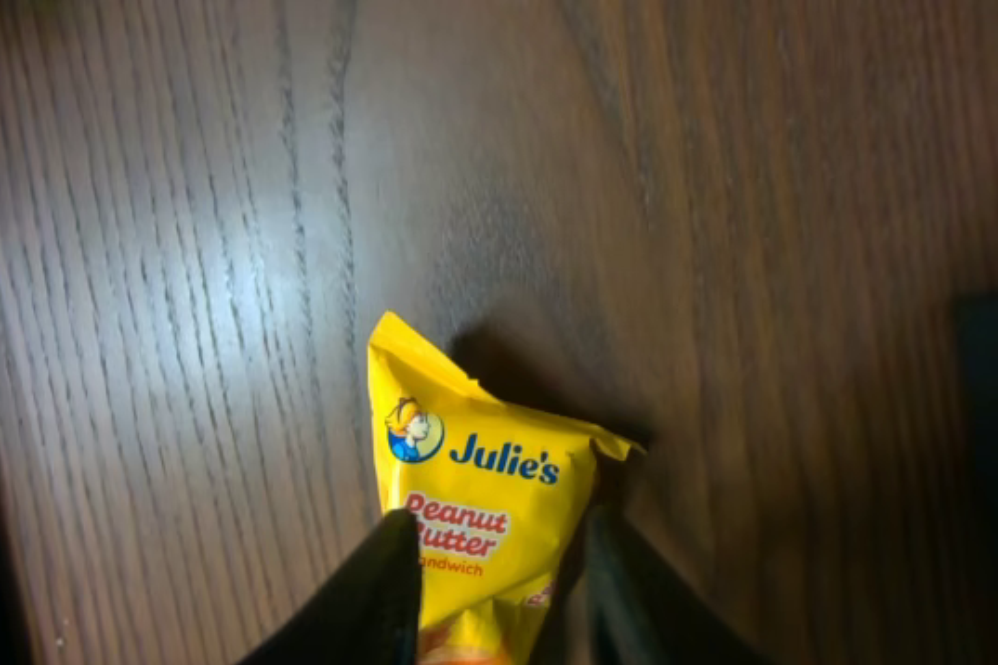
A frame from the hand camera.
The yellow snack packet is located 27 mm from the end effector's fingertips.
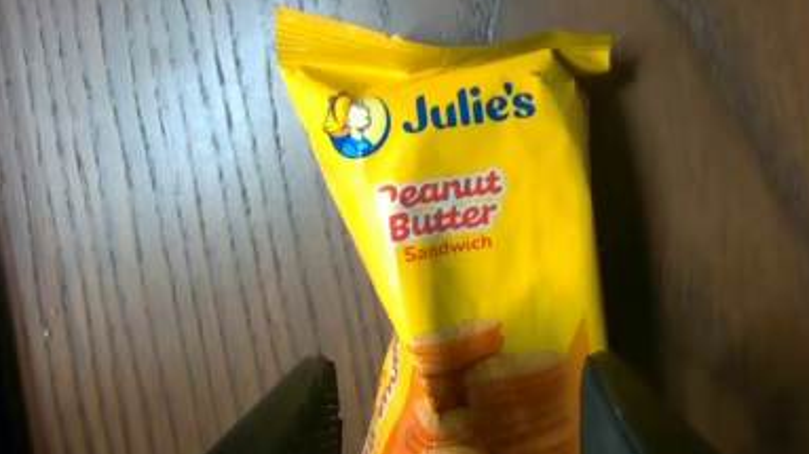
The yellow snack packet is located 47 mm from the end effector's fingertips.
